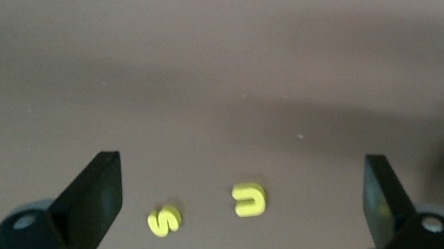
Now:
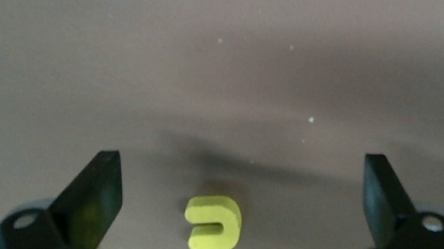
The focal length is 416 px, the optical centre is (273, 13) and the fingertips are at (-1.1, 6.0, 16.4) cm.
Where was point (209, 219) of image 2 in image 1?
[246, 197]
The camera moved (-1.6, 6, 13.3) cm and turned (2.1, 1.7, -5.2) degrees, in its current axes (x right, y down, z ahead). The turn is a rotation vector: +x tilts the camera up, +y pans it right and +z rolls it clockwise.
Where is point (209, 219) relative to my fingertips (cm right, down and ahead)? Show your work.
Same point in image 1: (246, 197)
Lens distortion: small
With the camera's turn undone = (246, 197) rotated by (-2.1, -1.7, 5.2) degrees = (215, 212)
Shift in y = 212 - 219 = -7 px, too small to triangulate
Estimated depth ≈ 18.8 cm
Right of the camera = (x - centre x) × depth / focal length = (209 - 273) × 18.8 / 416 = -2.9 cm
Down from the camera = (y - centre y) × depth / focal length = (219 - 13) × 18.8 / 416 = 9.3 cm
From the fingertips = (right, down, depth) - fingertips = (-2.9, 9.3, 18.8) - (-1.1, 6.0, 16.4) = (-1.8, 3.3, 2.4) cm
Between the fingers? no
